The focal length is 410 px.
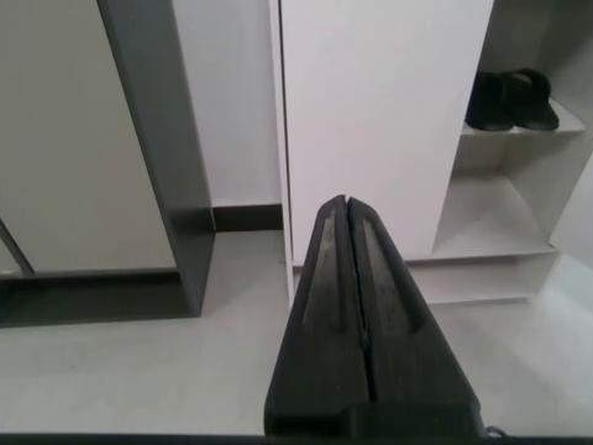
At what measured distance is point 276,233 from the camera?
0.967m

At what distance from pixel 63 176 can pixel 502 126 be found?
2.144 feet

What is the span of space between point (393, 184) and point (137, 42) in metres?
0.404

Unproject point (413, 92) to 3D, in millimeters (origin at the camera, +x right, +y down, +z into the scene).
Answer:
(153, -170, 518)

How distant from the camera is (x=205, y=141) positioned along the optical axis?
2.783 ft

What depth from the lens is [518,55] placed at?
0.741m

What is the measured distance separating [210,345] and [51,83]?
47.9 centimetres

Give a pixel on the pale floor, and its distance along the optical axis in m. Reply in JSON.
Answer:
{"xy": [105, 370], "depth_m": 0.703}

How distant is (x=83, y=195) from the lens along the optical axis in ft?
1.974

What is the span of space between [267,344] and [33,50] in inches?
21.78

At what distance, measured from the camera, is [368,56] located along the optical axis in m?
0.490

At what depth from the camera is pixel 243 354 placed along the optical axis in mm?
717

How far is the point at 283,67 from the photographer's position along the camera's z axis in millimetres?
499

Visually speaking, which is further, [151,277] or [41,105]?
[151,277]

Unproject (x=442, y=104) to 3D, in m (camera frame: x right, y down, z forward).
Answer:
(0.197, -0.158, 0.529)

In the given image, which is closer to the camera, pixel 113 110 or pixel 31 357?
pixel 113 110

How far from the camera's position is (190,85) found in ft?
2.556

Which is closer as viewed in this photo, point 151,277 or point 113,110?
point 113,110
